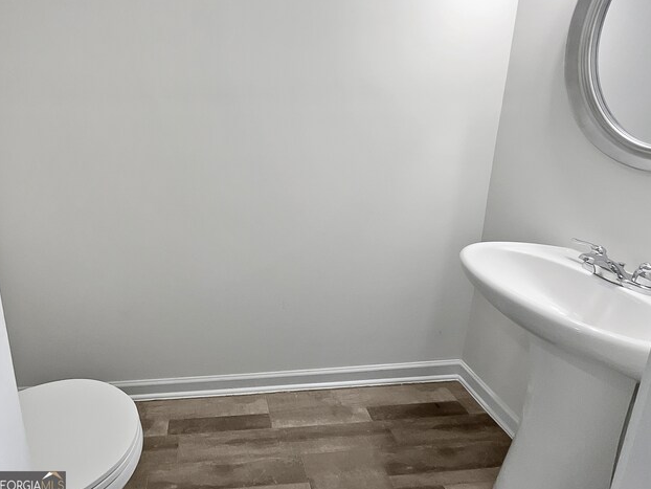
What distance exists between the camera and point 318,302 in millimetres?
2176

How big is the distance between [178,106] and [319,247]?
750 millimetres

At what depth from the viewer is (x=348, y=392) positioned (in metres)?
2.26

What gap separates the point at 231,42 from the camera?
5.98 feet

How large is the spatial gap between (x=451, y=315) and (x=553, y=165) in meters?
0.82

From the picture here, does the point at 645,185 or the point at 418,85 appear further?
the point at 418,85

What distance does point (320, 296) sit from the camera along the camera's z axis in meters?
2.17

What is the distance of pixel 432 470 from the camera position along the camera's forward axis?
1.83 meters

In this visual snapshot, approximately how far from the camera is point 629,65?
1515 mm

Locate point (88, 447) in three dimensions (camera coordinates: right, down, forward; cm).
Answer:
(-60, 51, 133)

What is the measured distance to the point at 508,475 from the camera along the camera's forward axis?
1.68 m

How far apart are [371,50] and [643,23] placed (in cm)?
86

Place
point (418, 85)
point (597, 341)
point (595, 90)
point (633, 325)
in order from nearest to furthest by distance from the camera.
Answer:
1. point (597, 341)
2. point (633, 325)
3. point (595, 90)
4. point (418, 85)

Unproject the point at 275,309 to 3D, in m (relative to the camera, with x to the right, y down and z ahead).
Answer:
(-0.20, 0.27, 2.15)

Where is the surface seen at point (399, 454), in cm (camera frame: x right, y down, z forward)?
(27, 76, 190)

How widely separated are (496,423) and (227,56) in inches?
68.7

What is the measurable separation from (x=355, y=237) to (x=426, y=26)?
837mm

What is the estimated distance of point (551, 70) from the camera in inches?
71.3

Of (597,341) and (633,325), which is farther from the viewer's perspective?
(633,325)

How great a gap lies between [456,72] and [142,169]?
1.23 meters

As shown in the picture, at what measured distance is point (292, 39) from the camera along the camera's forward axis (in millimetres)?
1857

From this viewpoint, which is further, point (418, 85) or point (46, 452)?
point (418, 85)

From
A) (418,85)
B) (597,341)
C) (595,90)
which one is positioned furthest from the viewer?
(418,85)
